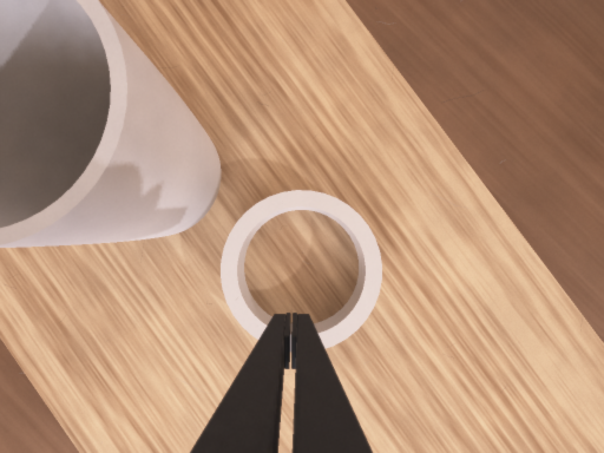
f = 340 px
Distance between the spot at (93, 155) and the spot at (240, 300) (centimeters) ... 13 centimetres
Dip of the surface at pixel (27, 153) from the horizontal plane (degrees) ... 89 degrees
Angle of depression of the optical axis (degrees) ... 88 degrees
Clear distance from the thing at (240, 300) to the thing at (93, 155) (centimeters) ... 2 centimetres
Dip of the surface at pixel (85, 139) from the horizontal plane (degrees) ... 87 degrees
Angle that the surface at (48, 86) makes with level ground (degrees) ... 89 degrees
